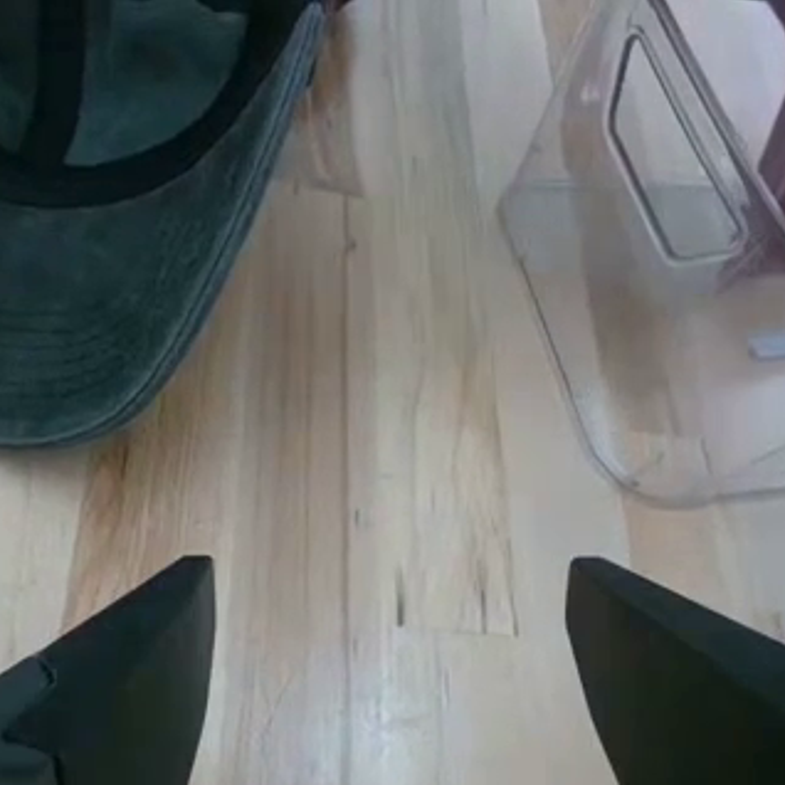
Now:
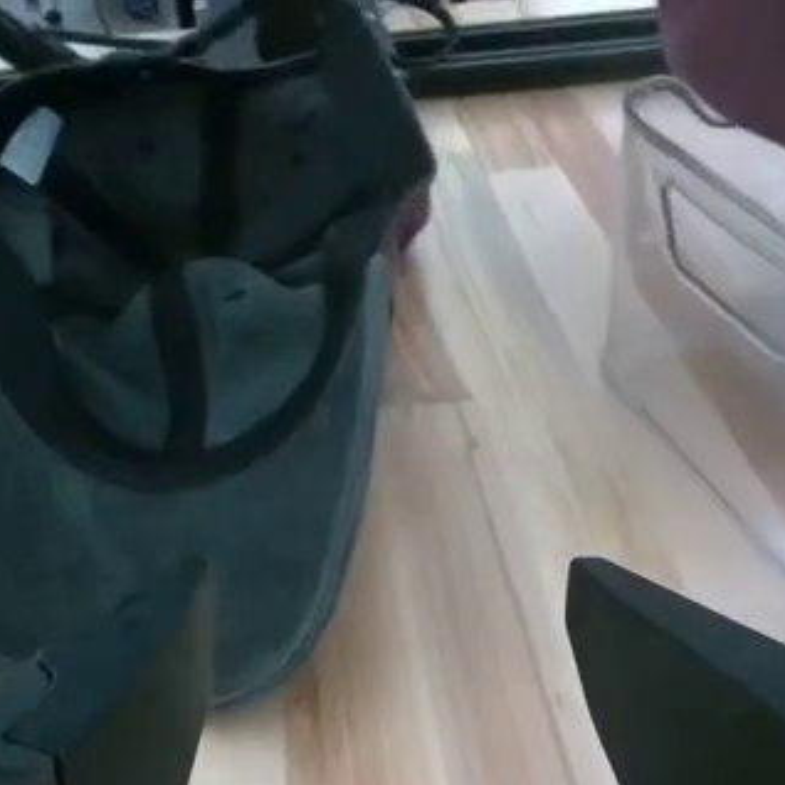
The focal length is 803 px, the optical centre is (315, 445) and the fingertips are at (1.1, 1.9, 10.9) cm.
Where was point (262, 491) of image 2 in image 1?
[120, 234]
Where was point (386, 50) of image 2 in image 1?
out of view
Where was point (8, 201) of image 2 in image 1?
out of view
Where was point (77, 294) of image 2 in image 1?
out of view
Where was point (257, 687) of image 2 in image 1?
[69, 438]
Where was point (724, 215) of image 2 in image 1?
[674, 92]
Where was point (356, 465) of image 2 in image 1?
[229, 237]
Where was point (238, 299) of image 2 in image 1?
[144, 2]
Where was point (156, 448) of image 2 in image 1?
[9, 147]
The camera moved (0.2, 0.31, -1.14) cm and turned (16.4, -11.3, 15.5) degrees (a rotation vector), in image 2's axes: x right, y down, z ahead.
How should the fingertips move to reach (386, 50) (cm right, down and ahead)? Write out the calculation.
Same point in image 1: out of view, so can't triangulate
Depth ≈ 29.8 cm
Right of the camera = (x - centre x) * depth / focal length = (386 - 315) * 29.8 / 803 = 2.6 cm
Down from the camera = (y - centre y) * depth / focal length = (50 - 445) * 29.8 / 803 = -14.7 cm
From the fingertips = (right, down, depth) - fingertips = (2.6, -14.7, 29.8) - (1.1, 1.9, 10.9) = (1.5, -16.6, 18.9) cm
Between the fingers? no
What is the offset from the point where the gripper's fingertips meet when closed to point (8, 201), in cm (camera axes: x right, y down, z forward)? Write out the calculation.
Same point in image 1: out of view, so can't triangulate
Depth ≈ 31.4 cm
Right of the camera = (x - centre x) * depth / focal length = (8 - 315) * 31.4 / 803 = -12.0 cm
Down from the camera = (y - centre y) * depth / focal length = (201 - 445) * 31.4 / 803 = -9.5 cm
From the fingertips = (right, down, depth) - fingertips = (-12.0, -9.5, 31.4) - (1.1, 1.9, 10.9) = (-13.1, -11.4, 20.5) cm
Between the fingers? no
